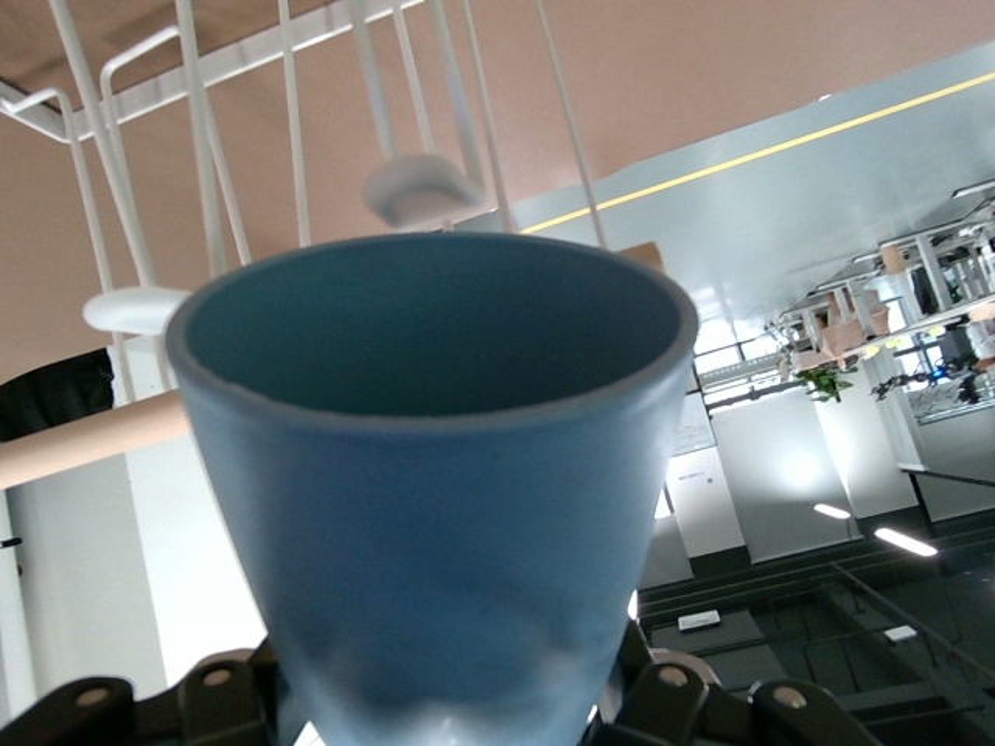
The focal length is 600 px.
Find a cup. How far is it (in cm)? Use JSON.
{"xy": [437, 498], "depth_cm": 6.8}
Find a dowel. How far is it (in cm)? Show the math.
Pixel: (78, 443)
Endpoints: (82, 418), (96, 461)
Apparent size = √((96 - 82)² + (461 - 418)²) = 45 px
Actual size ≈ 1.4 cm
Depth = focal length · actual size / apparent size = 600 · 1.4 / 45 = 18.7 cm
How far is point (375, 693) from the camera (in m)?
0.087
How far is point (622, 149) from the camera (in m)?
0.462
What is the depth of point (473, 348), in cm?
12.5
